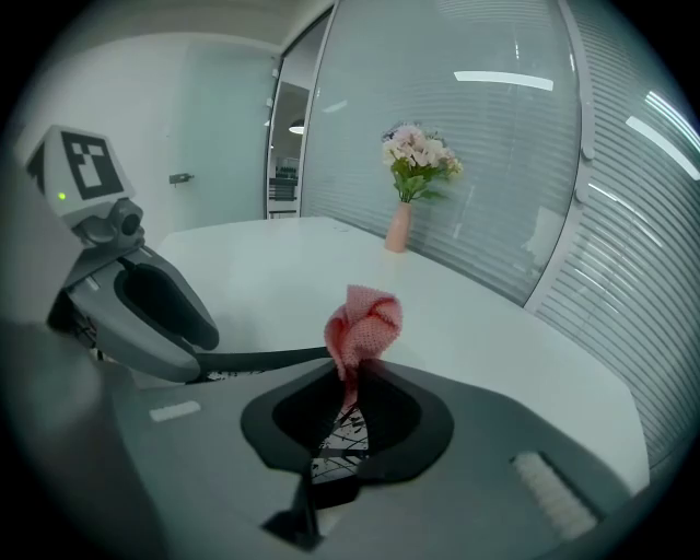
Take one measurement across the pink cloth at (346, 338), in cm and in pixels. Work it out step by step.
Real span: about 3.9 cm
Endpoints: (325, 327), (377, 356)
Span in pixels = sqrt((377 - 325)^2 + (356 - 327)^2) = 60 px
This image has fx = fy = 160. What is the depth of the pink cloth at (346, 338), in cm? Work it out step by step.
Distance = focal length * real span / span in pixels = 160 * 3.9 / 60 = 10.4 cm
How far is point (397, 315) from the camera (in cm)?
10.2
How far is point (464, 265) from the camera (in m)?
0.370
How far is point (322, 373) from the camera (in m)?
0.082
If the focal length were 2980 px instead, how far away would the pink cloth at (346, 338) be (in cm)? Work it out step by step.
Distance = focal length * real span / span in pixels = 2980 * 3.9 / 60 = 193.7 cm
